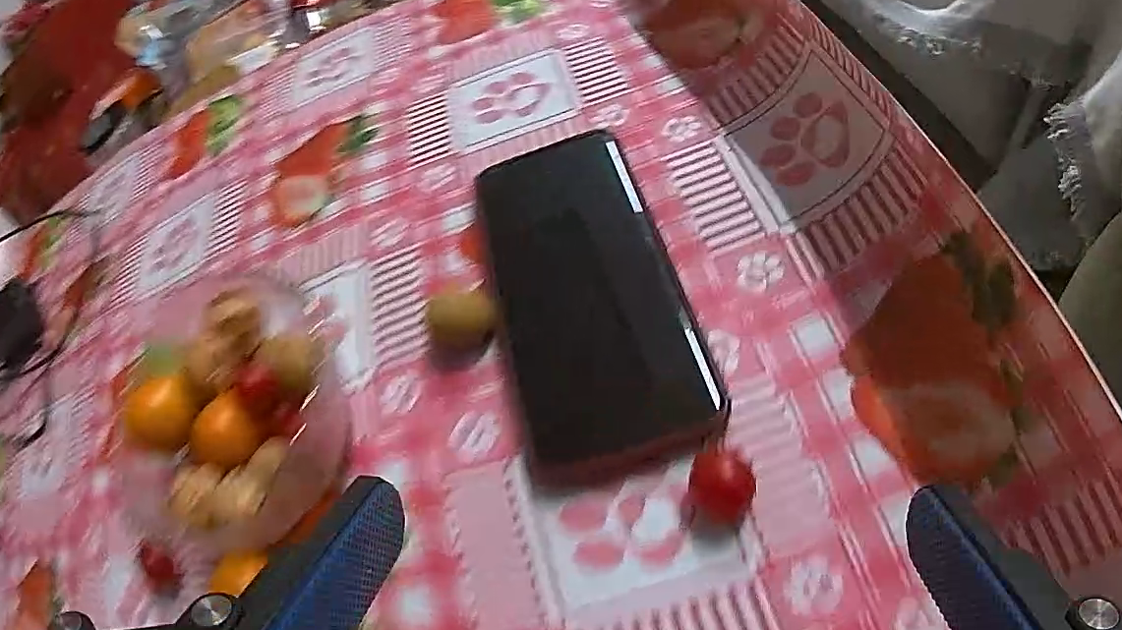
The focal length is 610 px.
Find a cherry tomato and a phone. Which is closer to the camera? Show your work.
Cherry tomato: pixel (719, 476), depth ≈ 18.2 cm
Phone: pixel (609, 356), depth ≈ 21.8 cm
Depths: 18.2 < 21.8
Closer to the camera: cherry tomato
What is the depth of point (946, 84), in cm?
66.1
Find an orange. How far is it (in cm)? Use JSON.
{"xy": [227, 435], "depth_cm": 19.1}
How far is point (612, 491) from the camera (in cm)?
20.1
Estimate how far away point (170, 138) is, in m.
0.38
